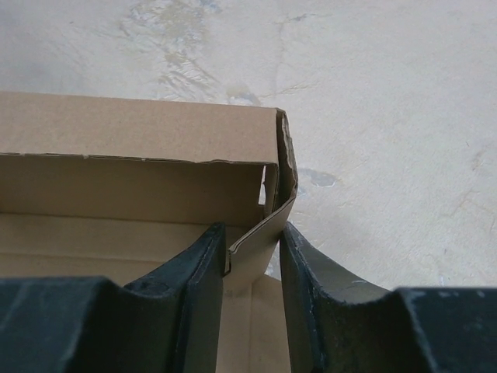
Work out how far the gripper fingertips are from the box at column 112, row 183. 8.9 centimeters
